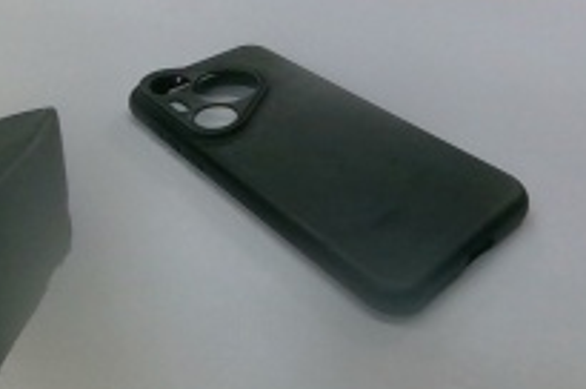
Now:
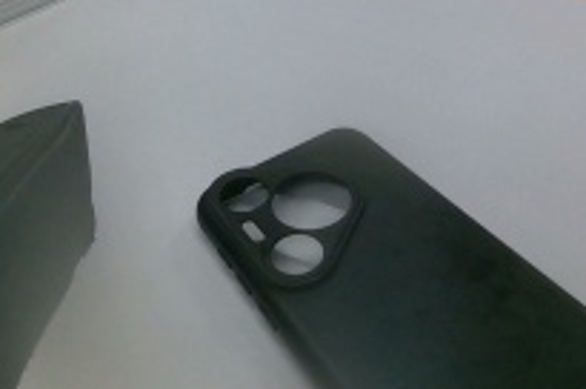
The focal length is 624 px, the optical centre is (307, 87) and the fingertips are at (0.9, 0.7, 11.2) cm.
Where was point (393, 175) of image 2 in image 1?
[292, 71]
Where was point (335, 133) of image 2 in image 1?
[244, 48]
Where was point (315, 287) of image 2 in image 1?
[232, 135]
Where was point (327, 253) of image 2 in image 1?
[240, 114]
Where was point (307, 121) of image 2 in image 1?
[220, 43]
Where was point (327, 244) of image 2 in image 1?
[239, 109]
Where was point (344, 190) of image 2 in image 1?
[253, 81]
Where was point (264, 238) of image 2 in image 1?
[188, 110]
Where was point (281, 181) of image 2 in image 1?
[200, 77]
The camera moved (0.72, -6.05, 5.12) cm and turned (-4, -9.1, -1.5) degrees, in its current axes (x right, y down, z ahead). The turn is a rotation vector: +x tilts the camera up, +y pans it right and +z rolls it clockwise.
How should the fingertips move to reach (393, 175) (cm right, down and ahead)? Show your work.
Match in image 1: (292, 71)
Lens distortion: small
Corrected for the turn = (292, 71) rotated by (4, 9.1, 1.5) degrees = (393, 28)
Shift in y = 28 - 175 = -147 px
Pixels from centre = 28 - 87 = -59 px
Depth = (focal length × move down - pixels from centre × move ahead) / shift = (624 × (-6.05) - (-59) × 5.12) / (-147) = (-3775.2 - (-302.08)) / (-147) = -3473.12 / (-147) = 23.6 cm
Right of the camera = (x - centre x) × depth / focal length = (393 - 307) × 23.6 / 624 = 3.3 cm
Down from the camera = (y - centre y) × depth / focal length = (175 - 87) × 23.6 / 624 = 3.3 cm
From the fingertips = (right, down, depth) - fingertips = (3.3, 3.3, 23.6) - (0.9, 0.7, 11.2) = (2.4, 2.6, 12.4) cm
Would the fingertips close on that exact spot? no
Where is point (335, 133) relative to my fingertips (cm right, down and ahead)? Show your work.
Match in image 1: (244, 48)
Lens distortion: small
Corrected for the turn = (244, 48) rotated by (4, 9.1, 1.5) degrees = (345, 4)
Shift in y = 4 - 133 = -129 px
Pixels from centre = 4 - 87 = -83 px
Depth = (focal length × move down - pixels from centre × move ahead) / shift = (624 × (-6.05) - (-83) × 5.12) / (-129) = (-3775.2 - (-424.96)) / (-129) = -3350.24 / (-129) = 26.0 cm
Right of the camera = (x - centre x) × depth / focal length = (335 - 307) × 26.0 / 624 = 1.2 cm
Down from the camera = (y - centre y) × depth / focal length = (133 - 87) × 26.0 / 624 = 1.9 cm
From the fingertips = (right, down, depth) - fingertips = (1.2, 1.9, 26.0) - (0.9, 0.7, 11.2) = (0.3, 1.2, 14.8) cm
Would the fingertips close on that exact spot? no
